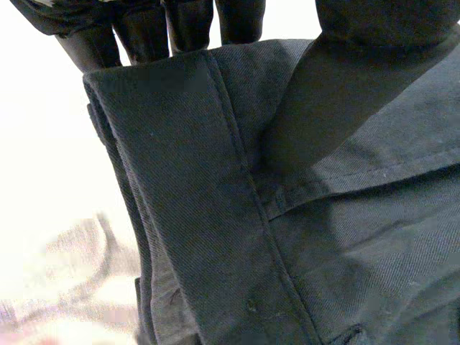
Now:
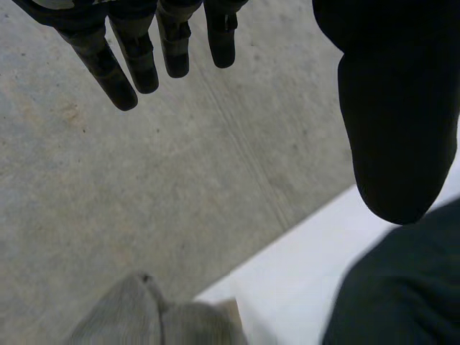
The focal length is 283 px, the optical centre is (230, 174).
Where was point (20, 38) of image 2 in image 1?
out of view
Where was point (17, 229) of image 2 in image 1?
out of view
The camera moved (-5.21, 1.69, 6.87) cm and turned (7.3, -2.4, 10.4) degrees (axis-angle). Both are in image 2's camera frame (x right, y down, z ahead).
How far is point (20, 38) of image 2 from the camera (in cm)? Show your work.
Same point in image 1: out of view, so can't triangulate
Depth ≈ 45.1 cm
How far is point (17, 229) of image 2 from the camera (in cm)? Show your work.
Same point in image 1: out of view, so can't triangulate
Depth ≈ 46.5 cm
